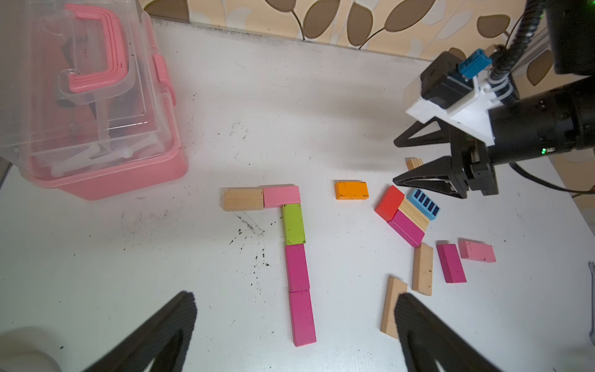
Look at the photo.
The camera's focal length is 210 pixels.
The loose blocks — how far ahead of the fingertips along the approach axis (centimetres)? Leave out the unit.
17.5
Which way is the loose blocks from the gripper, left or right?
right
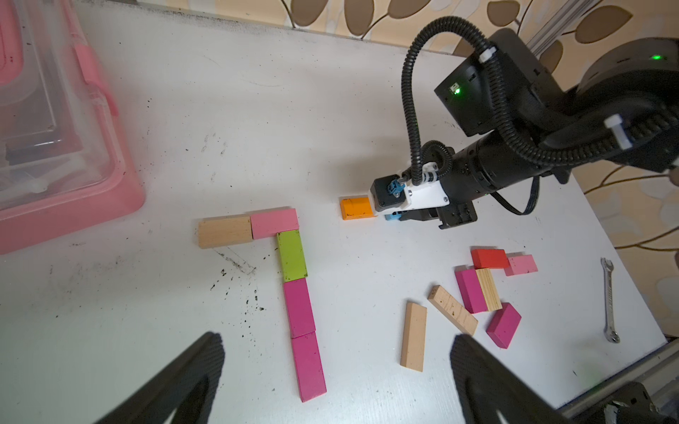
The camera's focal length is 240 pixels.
The wood block near <224, 231> — how far ahead of the fingertips along the approach axis (centimetres)? Leave out the unit.
18.6
Which way is the wood block near <224, 231> from the gripper, left or right?
left
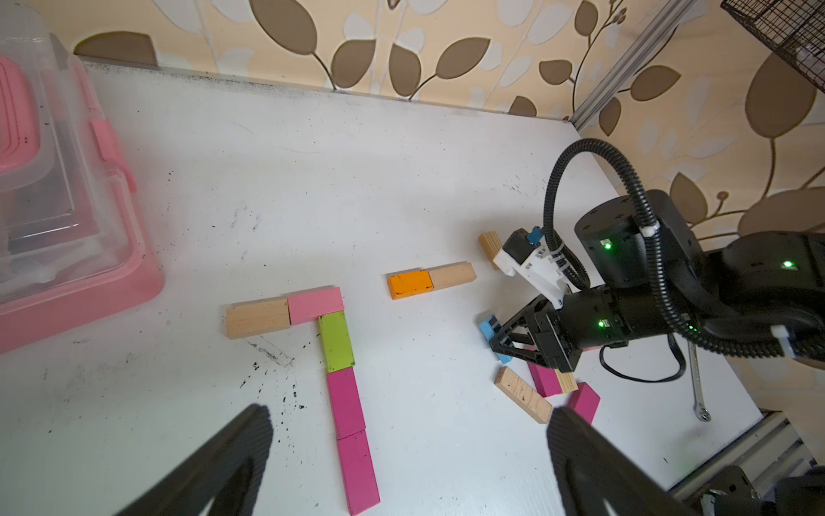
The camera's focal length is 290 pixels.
The pink block near <316, 304> — how far ahead of the fingertips along the approach axis (centimetres)? Leave out the unit.
21.1
Which way is the lime green block near <337, 341> from the gripper, left or right?
left
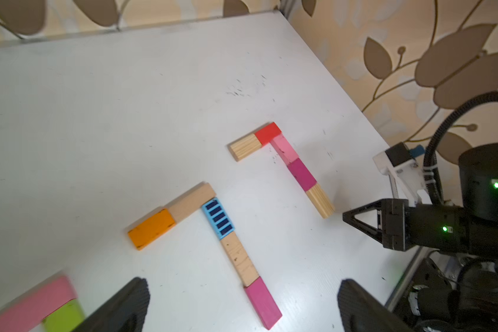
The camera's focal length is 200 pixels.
The red block near <268, 133> — how far ahead of the fingertips along the approach axis (centimetres)? Leave out the unit.
33.6
Which way is the blue striped block near <218, 219> from the gripper, left or right?
left
